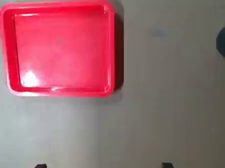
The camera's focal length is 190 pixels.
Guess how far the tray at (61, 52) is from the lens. 23 in
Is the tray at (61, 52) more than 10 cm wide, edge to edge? yes
